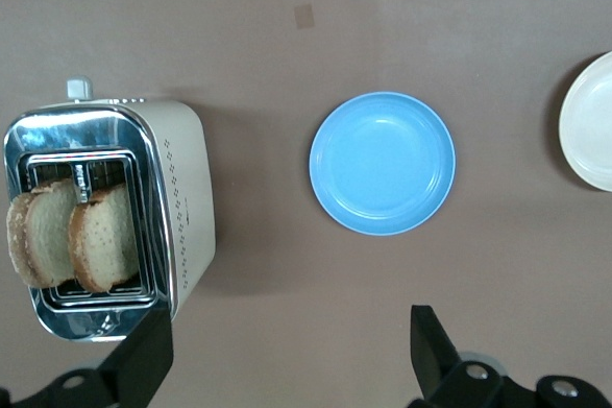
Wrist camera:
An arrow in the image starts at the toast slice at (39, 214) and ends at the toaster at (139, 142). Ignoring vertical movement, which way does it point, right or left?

right

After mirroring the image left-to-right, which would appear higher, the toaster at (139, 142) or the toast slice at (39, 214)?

the toaster

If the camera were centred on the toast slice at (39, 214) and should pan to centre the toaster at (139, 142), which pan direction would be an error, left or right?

left

